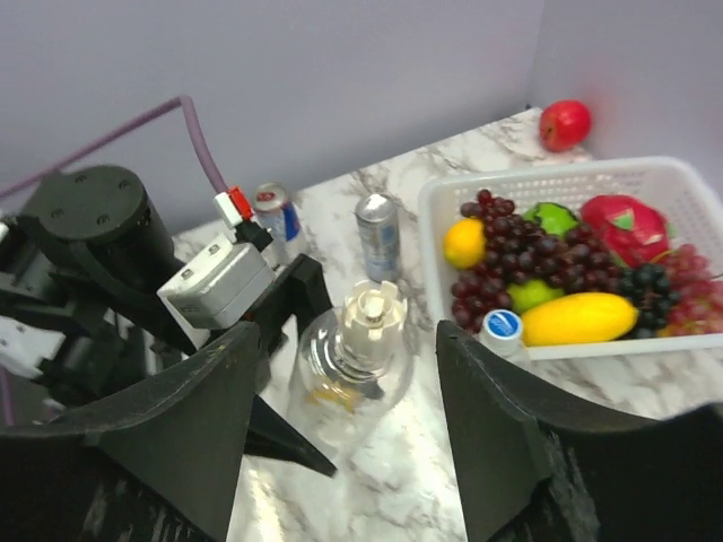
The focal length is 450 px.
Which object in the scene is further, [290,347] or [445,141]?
[445,141]

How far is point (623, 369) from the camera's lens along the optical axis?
0.528 meters

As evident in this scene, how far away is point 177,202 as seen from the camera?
2.443ft

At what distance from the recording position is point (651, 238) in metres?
0.519

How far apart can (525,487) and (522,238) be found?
0.499m

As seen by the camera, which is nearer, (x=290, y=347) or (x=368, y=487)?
(x=368, y=487)

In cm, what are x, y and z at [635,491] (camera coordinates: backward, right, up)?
(-4.5, 2.8, -2.3)

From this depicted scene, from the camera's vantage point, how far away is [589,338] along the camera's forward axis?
0.448 meters

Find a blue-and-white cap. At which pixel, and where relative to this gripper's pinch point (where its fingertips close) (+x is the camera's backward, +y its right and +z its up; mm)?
(501, 326), offset (-203, 115, -23)

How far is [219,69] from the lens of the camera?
0.605 metres

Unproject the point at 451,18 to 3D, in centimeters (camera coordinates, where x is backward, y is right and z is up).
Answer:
(-67.0, 13.2, 38.8)

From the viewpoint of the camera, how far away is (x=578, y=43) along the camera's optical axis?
673mm

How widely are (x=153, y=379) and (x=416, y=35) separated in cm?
70.4

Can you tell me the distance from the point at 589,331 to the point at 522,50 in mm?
546

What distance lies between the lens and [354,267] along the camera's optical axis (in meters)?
0.661

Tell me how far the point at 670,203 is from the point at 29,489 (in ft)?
2.254

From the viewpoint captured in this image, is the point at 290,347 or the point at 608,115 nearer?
the point at 290,347

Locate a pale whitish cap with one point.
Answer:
[372, 313]

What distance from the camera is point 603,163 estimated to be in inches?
22.65
